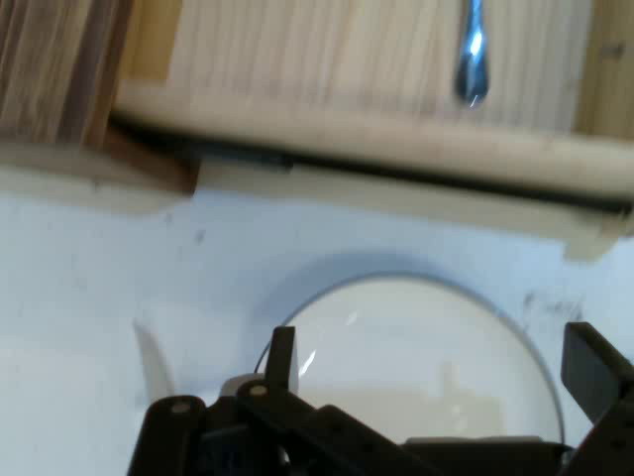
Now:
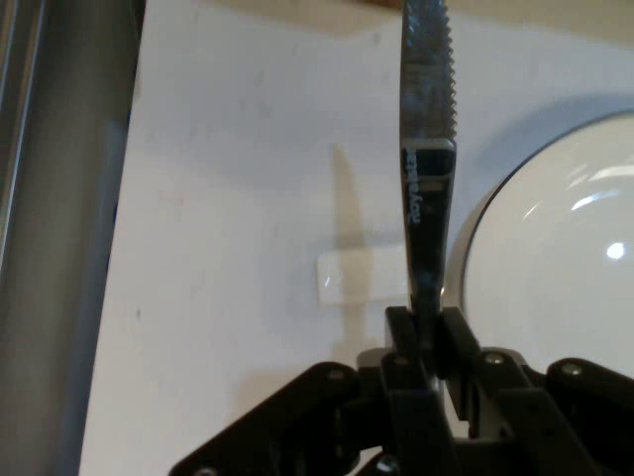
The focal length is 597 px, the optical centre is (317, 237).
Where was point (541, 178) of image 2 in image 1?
[306, 331]
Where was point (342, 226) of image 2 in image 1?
[154, 383]
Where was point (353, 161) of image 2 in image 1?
[158, 321]
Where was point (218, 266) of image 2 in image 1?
[48, 431]
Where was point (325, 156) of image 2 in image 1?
[134, 318]
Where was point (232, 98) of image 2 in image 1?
[49, 272]
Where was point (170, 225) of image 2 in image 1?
[3, 396]
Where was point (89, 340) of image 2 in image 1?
out of view
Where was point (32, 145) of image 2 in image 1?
out of view
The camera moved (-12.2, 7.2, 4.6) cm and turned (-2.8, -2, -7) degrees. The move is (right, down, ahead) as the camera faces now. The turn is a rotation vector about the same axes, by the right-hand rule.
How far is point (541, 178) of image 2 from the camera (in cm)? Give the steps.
Same point in image 1: (306, 331)
Lens distortion: small
With the camera's turn undone = (306, 331) rotated by (2.8, 2, 7) degrees = (317, 301)
Parallax in x = 317 - 541 = -224 px
Pixels from centre = 317 - 317 = 0 px
Depth = (focal length * move right - pixels from centre * move ahead) / parallax = (597 * (-12.2) - 0 * 4.6) / (-224) = (-7283.4 - 0) / (-224) = -7283.4 / (-224) = 32.5 cm
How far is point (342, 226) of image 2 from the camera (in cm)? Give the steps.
Same point in image 1: (154, 383)
Lens distortion: small
With the camera's turn undone = (154, 383) rotated by (2.8, 2, 7) degrees = (163, 332)
Parallax in x = 163 - 342 = -179 px
Pixels from centre = 163 - 317 = -154 px
Depth = (focal length * move right - pixels from centre * move ahead) / parallax = (597 * (-12.2) - (-154) * 4.6) / (-179) = (-7283.4 - (-708.4)) / (-179) = -6575 / (-179) = 36.7 cm
